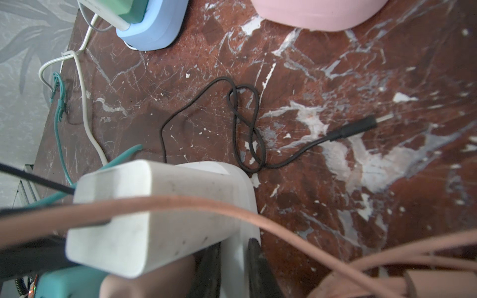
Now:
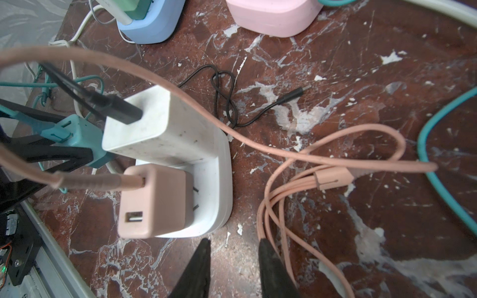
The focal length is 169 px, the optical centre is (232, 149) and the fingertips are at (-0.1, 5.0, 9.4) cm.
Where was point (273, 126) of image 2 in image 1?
[321, 172]
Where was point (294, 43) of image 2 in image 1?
[353, 39]
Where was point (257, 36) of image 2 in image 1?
[290, 31]
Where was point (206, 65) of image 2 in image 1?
[220, 77]
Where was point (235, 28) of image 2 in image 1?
[258, 22]
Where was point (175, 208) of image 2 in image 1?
out of view
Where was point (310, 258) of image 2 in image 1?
out of view
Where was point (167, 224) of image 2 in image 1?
out of view
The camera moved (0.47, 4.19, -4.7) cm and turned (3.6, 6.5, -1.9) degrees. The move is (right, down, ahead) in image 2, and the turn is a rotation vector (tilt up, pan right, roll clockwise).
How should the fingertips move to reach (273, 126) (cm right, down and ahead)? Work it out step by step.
Same point in image 1: (321, 172)
Lens distortion: small
Without the rotation = (321, 172) rotated by (-3.6, -6.5, 1.9) degrees = (298, 184)
Shift in y = 184 - 126 = 58 px
Pixels from centre = 184 - 149 = 35 px
Depth = (focal length * move down - pixels from centre * move ahead) / shift = (169 * 4.19 - 35 * (-4.7)) / 58 = (708.11 - (-164.5)) / 58 = 872.61 / 58 = 15.0 cm
Right of the camera = (x - centre x) * depth / focal length = (273 - 232) * 15.0 / 169 = 3.6 cm
Down from the camera = (y - centre y) * depth / focal length = (126 - 149) * 15.0 / 169 = -2.0 cm
From the fingertips = (right, down, depth) - fingertips = (3.6, -2.0, 15.0) - (-0.1, 5.0, 9.4) = (3.7, -7.0, 5.6) cm
Would closing now pinch that exact spot? no
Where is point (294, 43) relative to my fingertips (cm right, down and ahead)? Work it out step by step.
Same point in image 1: (353, 39)
Lens distortion: small
Without the rotation = (353, 39) rotated by (-3.6, -6.5, 1.9) degrees = (325, 64)
Shift in x = 325 - 294 = 31 px
Pixels from centre = 325 - 232 = 93 px
Depth = (focal length * move right - pixels from centre * move ahead) / shift = (169 * 0.47 - 93 * (-4.7)) / 31 = (79.43 - (-437.1)) / 31 = 516.53 / 31 = 16.7 cm
Right of the camera ≈ 6.2 cm
Down from the camera ≈ -9.9 cm
From the fingertips = (right, down, depth) - fingertips = (6.2, -9.9, 16.7) - (-0.1, 5.0, 9.4) = (6.3, -14.9, 7.3) cm
Would closing now pinch that exact spot? no
